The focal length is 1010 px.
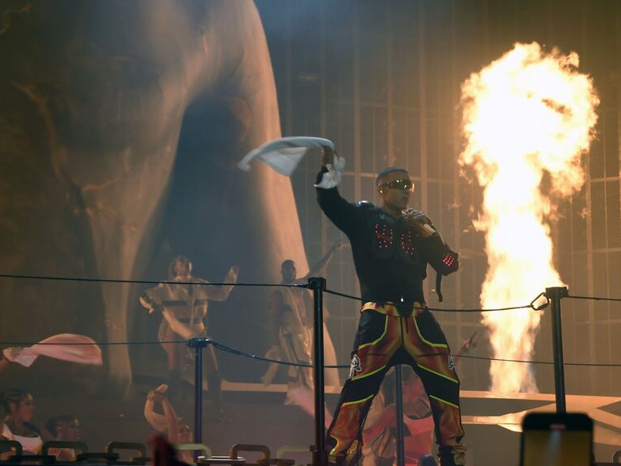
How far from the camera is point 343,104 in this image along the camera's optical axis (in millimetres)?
15167

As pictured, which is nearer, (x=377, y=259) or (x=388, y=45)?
(x=377, y=259)

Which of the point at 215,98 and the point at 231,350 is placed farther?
the point at 215,98

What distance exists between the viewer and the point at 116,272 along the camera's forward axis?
12.8m

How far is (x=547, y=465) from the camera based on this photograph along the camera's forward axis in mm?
3512

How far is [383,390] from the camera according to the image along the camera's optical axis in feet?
41.1

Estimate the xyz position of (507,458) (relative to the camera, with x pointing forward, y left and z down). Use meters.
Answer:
(14.22, -2.76, 3.16)

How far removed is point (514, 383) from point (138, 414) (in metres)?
6.37

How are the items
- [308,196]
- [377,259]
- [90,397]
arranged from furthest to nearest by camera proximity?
[308,196], [90,397], [377,259]

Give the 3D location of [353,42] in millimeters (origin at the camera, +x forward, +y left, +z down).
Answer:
(15168, -648, -2851)

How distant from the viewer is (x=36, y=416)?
39.6 ft

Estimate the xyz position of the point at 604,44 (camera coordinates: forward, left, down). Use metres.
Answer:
(16.09, -4.67, -2.99)

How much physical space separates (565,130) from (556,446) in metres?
13.1

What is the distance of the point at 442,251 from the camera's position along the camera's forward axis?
746cm

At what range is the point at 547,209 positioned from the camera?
1618cm

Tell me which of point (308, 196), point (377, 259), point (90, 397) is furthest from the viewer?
point (308, 196)

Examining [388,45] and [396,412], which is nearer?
[396,412]

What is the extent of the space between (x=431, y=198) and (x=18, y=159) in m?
6.34

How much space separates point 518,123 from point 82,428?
8.26 metres

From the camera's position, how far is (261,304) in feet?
46.3

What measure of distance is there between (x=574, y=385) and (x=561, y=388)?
945 cm

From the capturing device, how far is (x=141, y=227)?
13200mm

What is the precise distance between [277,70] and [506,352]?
5.60m
